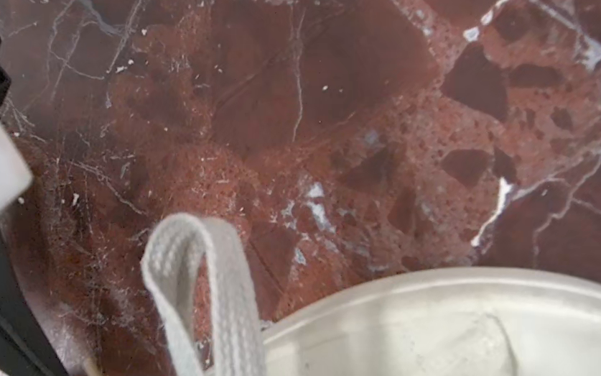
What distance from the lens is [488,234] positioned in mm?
197

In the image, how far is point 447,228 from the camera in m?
0.197

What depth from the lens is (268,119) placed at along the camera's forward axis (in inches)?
8.16

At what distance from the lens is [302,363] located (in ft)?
0.467

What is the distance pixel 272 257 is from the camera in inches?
7.59

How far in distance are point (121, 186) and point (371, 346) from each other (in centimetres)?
11.7

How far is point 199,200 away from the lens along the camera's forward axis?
19.8 cm

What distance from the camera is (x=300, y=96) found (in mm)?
210

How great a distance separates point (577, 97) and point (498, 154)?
0.121 ft

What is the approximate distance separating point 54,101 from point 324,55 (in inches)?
4.91

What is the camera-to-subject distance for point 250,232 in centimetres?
19.5

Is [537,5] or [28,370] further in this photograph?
[537,5]

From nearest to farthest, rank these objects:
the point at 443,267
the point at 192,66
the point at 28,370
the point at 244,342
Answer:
the point at 244,342, the point at 28,370, the point at 443,267, the point at 192,66

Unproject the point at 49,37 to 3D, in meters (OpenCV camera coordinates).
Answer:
(-0.123, -0.070, 0.217)

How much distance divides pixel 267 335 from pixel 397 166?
0.285 feet

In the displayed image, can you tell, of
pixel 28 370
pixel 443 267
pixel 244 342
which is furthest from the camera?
pixel 443 267

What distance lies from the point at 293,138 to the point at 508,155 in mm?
80

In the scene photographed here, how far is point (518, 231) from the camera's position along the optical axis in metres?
0.198

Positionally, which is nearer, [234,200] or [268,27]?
[234,200]

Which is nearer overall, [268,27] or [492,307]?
[492,307]

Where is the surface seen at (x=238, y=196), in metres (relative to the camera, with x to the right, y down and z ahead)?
(-0.027, 0.003, 0.199)

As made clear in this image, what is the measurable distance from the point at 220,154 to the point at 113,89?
0.060 metres

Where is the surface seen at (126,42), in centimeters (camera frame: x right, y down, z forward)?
(-8.3, -6.5, 21.7)
